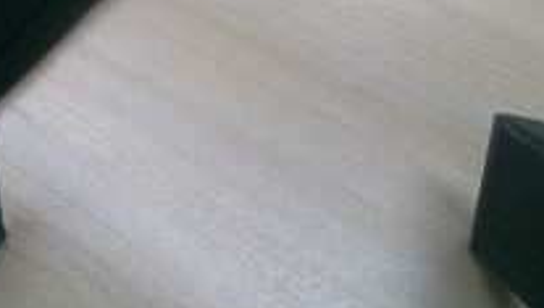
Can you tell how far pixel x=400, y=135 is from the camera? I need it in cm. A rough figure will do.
Pixel x=400, y=135 sits about 12 centimeters away.
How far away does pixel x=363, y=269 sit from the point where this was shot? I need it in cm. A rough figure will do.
Close to 11 centimeters.
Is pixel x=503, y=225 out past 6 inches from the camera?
Nope.
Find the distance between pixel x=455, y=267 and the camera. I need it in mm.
It's 114 millimeters away.
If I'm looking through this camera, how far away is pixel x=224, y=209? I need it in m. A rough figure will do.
Close to 0.11 meters.
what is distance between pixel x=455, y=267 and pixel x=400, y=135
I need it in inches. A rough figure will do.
Somewhere around 1 inch.
